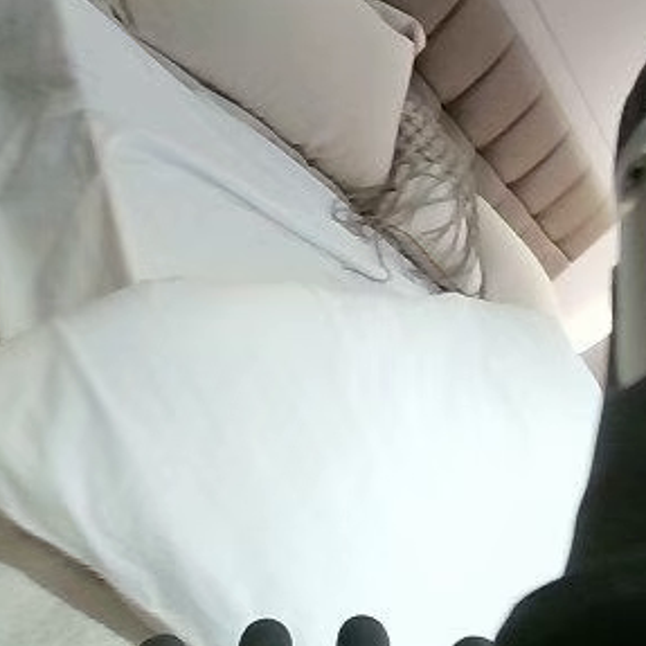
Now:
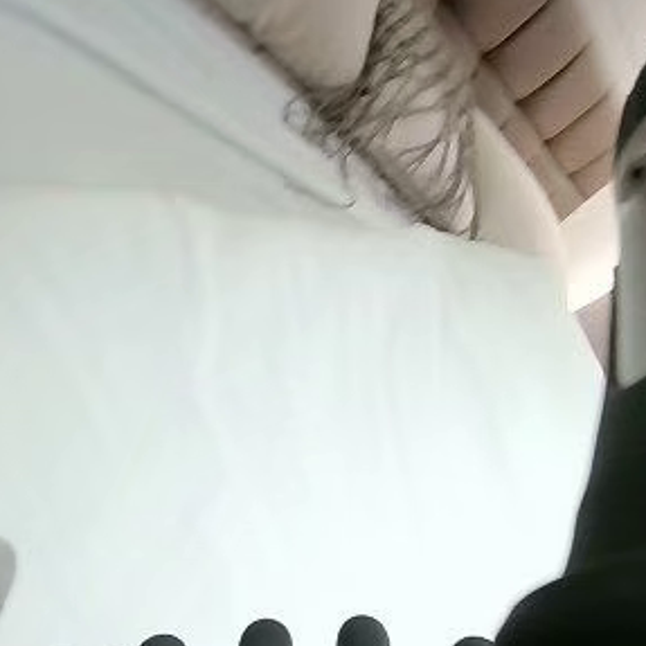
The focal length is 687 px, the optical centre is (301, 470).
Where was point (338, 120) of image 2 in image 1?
[371, 213]
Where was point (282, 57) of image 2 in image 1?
[328, 168]
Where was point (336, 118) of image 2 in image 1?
[369, 211]
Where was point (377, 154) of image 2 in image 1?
[402, 237]
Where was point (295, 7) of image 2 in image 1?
[338, 130]
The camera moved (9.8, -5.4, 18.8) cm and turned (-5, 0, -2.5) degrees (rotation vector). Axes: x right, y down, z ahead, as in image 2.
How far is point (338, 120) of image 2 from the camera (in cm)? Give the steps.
Match in image 1: (371, 213)
Lens distortion: small
With the camera's turn undone = (371, 213) rotated by (5, 0, 2.5) degrees = (387, 146)
Disparity in x = 387 - 338 = 49 px
Pixels from centre = 387 - 301 = 86 px
Depth = (focal length * move right - pixels from centre * move ahead) / disparity = (687 * 9.8 - 86 * 18.8) / 49 = (6732.6 - 1616.8) / 49 = 5115.8 / 49 = 104.4 cm
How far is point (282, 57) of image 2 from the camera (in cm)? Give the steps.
Match in image 1: (328, 168)
Lens distortion: small
With the camera's turn undone = (328, 168) rotated by (5, 0, 2.5) degrees = (344, 95)
Disparity in x = 344 - 282 = 62 px
Pixels from centre = 344 - 301 = 43 px
Depth = (focal length * move right - pixels from centre * move ahead) / disparity = (687 * 9.8 - 43 * 18.8) / 62 = (6732.6 - 808.4) / 62 = 5924.2 / 62 = 95.6 cm
